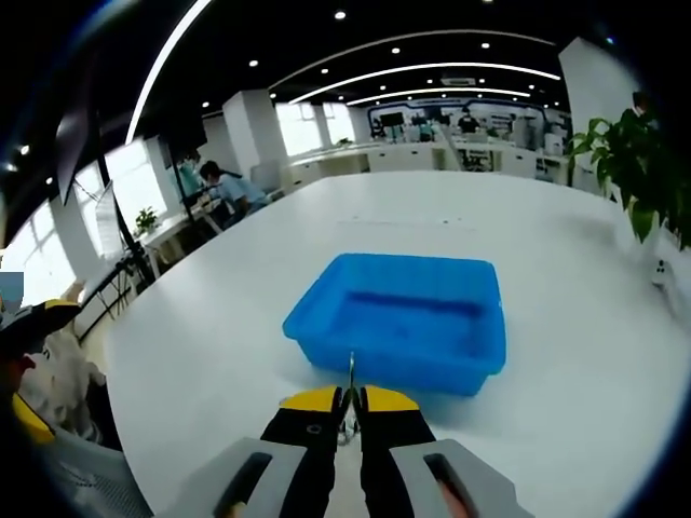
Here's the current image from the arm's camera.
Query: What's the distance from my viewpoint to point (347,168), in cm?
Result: Point (347,168) sits about 340.4cm away.
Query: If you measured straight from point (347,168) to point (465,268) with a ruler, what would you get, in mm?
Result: Around 3640mm, point to point.
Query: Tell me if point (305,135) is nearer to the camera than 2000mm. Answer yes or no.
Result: No
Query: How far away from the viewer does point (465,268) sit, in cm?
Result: Around 20.2cm.
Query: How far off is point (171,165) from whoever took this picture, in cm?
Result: 125.3cm, roughly.
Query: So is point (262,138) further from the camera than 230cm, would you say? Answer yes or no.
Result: Yes
